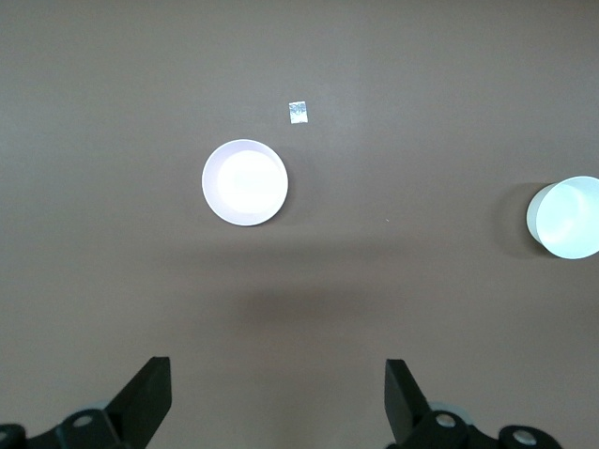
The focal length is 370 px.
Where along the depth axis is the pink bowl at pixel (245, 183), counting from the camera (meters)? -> 0.547m.
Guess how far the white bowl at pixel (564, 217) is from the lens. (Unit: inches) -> 21.3in.
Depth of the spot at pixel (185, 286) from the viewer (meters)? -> 0.572m.
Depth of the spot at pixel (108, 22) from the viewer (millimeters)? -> 518mm.
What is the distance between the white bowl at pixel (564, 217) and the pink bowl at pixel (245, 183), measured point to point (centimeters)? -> 48.3cm.
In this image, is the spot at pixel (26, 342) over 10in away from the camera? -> Yes.
